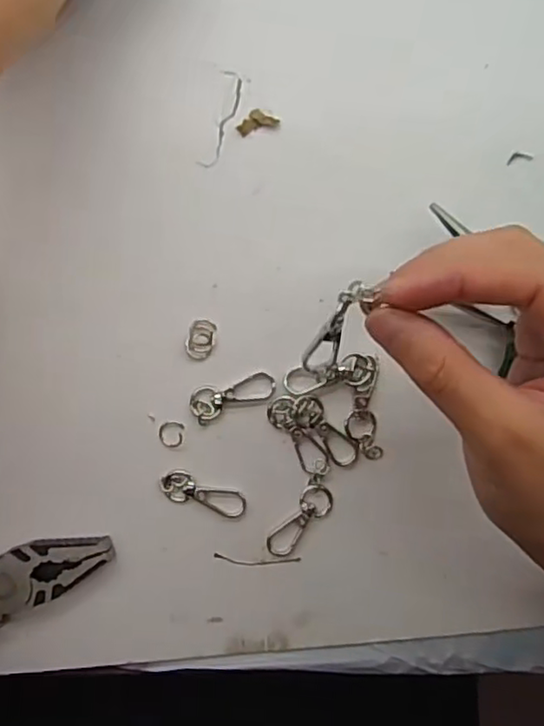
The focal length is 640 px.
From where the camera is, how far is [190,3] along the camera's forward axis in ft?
0.985

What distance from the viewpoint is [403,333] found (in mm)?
205

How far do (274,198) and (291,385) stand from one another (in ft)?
0.276

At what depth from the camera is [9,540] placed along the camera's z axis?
0.296m

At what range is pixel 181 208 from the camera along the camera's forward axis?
0.988 ft

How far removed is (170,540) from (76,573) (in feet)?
0.151

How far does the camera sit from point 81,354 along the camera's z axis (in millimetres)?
301

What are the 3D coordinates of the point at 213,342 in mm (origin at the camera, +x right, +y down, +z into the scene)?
(-28, -9, 301)

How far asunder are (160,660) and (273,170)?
0.780 feet

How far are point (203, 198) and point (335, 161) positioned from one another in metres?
0.061

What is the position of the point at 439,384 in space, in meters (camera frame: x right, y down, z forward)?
(0.052, 0.007, 0.202)

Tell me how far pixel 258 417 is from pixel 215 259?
0.247ft

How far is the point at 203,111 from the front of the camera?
0.301 m

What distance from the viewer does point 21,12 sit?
225mm

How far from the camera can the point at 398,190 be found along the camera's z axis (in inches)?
11.91

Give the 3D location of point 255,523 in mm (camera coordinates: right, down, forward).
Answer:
(-8, 77, 301)

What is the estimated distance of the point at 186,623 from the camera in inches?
11.72

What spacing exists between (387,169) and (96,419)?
0.175m
